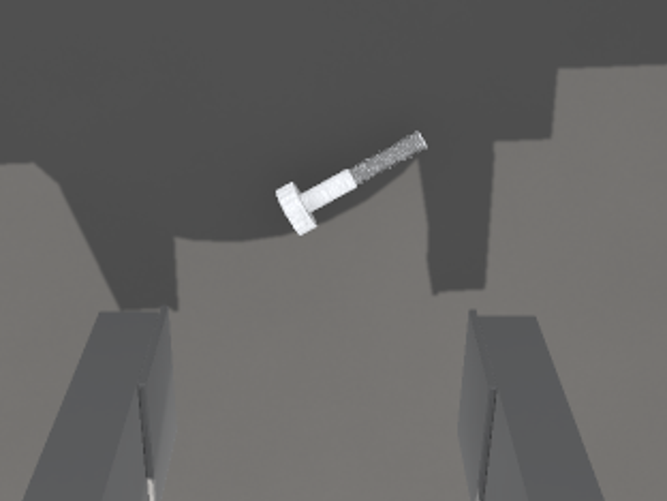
estimated depth of the bolt at (338, 185): 13.4 centimeters
pixel (223, 5) distance from lens: 12.9 centimeters
pixel (73, 448) depth: 9.4 centimeters
measured distance the bolt at (338, 185) to pixel (370, 31): 2.1 centimeters
lens-to-pixel (599, 330) distance: 15.1 centimeters
measured depth of pixel (370, 31): 13.2 centimeters
spatial distance pixel (223, 5) to pixel (599, 330): 7.6 centimeters
pixel (385, 262) depth: 14.4 centimeters
